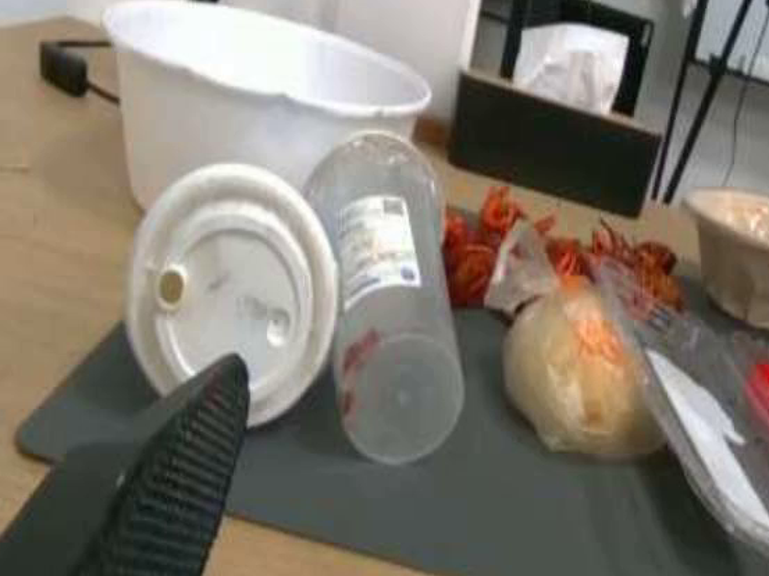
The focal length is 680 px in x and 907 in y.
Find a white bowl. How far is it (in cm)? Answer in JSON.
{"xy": [182, 82], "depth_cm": 37.2}
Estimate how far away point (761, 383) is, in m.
0.40
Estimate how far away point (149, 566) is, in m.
0.08
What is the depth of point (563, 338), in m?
0.34
